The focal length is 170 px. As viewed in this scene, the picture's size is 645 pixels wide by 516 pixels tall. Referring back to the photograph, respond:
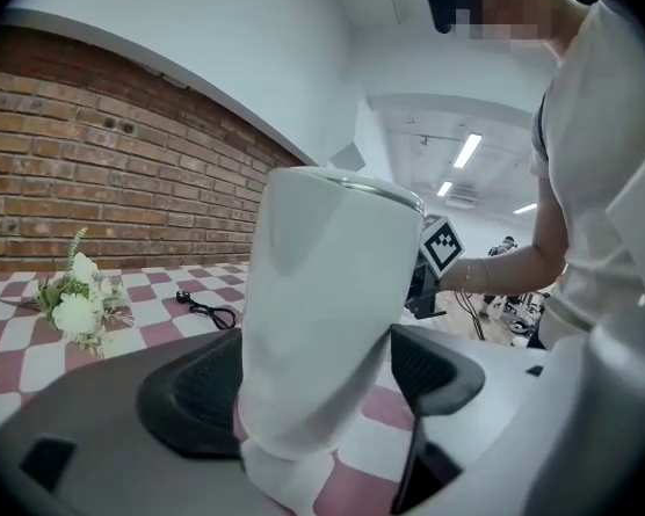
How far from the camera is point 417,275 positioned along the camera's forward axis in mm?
242

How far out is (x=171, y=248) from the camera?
22.45 inches

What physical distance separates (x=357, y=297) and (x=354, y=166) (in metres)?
1.481

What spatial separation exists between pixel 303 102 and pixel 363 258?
116.6cm

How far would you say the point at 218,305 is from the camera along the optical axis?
37.0 centimetres

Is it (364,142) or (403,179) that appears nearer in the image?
(364,142)

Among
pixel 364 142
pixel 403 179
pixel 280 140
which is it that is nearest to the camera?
pixel 280 140

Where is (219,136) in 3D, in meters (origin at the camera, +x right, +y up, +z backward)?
(-0.454, 0.534, -0.601)

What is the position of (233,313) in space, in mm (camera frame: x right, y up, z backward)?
(-191, -123, -349)

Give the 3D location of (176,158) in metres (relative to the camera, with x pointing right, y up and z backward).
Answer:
(-0.555, 0.373, -0.486)

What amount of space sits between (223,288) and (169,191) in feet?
1.464

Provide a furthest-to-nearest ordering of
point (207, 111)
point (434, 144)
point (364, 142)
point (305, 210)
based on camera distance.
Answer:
point (434, 144), point (364, 142), point (207, 111), point (305, 210)

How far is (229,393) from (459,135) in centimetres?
375.2

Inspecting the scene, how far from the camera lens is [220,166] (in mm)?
663

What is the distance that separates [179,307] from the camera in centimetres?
30.7

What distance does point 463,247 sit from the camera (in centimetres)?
22.4

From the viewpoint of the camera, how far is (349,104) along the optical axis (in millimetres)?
989

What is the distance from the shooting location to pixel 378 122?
2.170 meters

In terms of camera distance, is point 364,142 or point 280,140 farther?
point 364,142

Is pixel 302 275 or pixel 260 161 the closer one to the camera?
pixel 302 275

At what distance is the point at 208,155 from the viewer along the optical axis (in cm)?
59.3

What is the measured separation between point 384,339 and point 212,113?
0.933 metres

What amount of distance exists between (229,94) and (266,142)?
0.379 m
